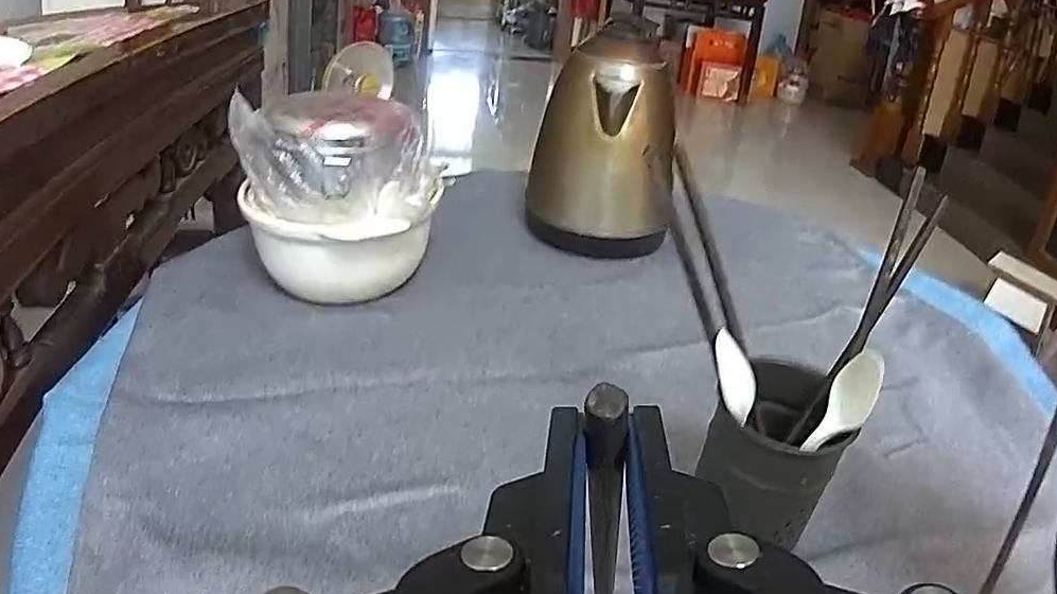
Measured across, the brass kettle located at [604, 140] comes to 120 mm.
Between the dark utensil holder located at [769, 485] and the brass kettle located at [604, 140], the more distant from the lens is the brass kettle.
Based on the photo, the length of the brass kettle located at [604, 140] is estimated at 215 mm.
